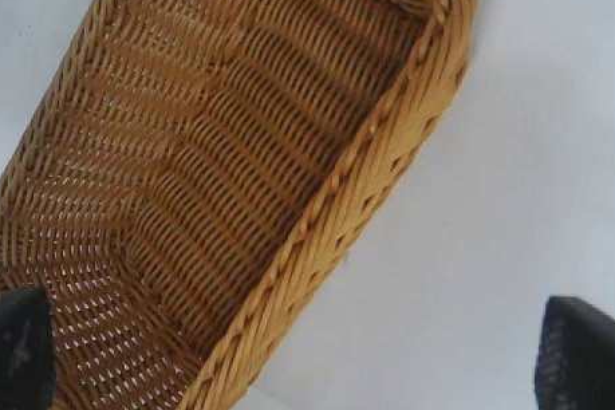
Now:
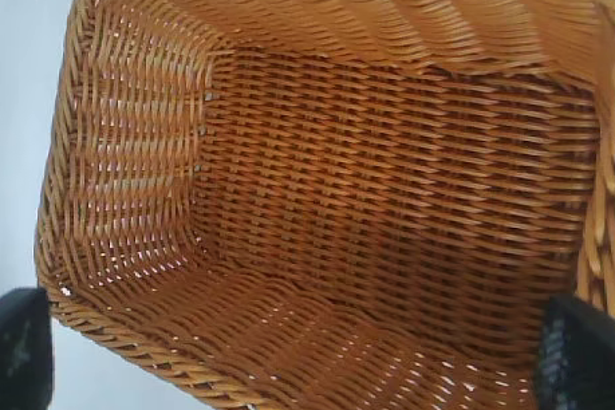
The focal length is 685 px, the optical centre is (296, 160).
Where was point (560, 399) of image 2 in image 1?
on the gripper
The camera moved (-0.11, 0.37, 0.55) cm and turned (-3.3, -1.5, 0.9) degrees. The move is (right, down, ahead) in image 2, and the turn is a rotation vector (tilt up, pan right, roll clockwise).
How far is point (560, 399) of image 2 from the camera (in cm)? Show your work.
Same point in image 1: it moves with the camera, so can't triangulate
Estimated depth ≈ 11.3 cm
